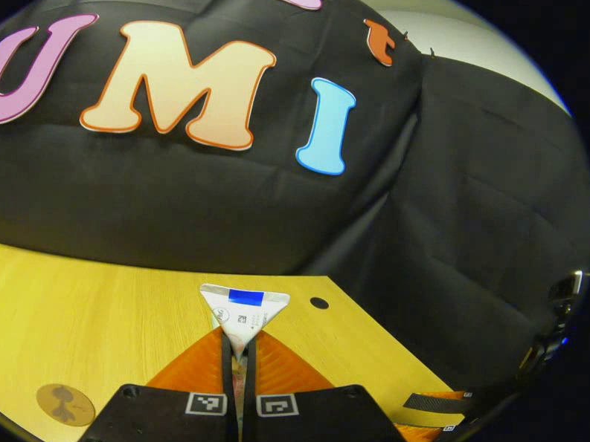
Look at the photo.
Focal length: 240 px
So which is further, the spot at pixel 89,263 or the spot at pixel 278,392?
The spot at pixel 89,263.
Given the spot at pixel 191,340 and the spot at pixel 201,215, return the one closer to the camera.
The spot at pixel 191,340.
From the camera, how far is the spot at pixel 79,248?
Approximately 34.6cm.
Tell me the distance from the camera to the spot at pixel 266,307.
Approximately 13.3cm.
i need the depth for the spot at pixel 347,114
Approximately 55.1cm.
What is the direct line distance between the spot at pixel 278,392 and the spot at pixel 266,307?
Approximately 6.6cm.
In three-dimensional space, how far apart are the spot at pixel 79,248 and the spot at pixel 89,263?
Approximately 4.4cm.
